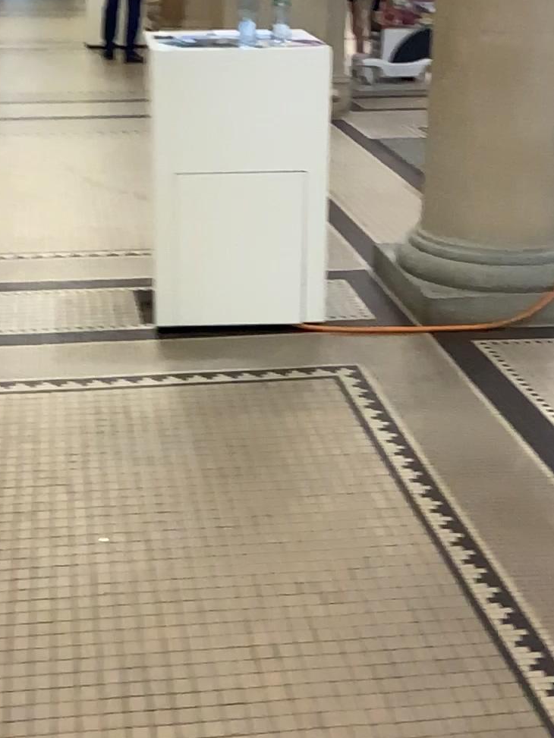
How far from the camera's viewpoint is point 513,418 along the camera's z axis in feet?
11.9

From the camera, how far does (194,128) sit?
397 centimetres

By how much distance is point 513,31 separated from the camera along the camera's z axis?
13.5 ft

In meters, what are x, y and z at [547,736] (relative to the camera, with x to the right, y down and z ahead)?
(0.47, 0.64, 2.30)

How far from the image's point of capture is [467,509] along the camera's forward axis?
122 inches

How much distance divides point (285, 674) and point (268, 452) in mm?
983

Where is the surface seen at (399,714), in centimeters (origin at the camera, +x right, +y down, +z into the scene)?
(22, 63, 234)

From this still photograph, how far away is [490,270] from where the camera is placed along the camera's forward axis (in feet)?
14.4

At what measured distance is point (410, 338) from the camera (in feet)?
13.8

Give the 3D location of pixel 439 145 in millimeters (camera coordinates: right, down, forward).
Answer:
(587, -806, 4381)

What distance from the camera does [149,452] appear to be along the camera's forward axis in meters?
3.33

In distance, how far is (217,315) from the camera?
4186mm

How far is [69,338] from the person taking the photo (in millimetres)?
4058

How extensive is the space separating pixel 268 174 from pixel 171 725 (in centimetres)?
220
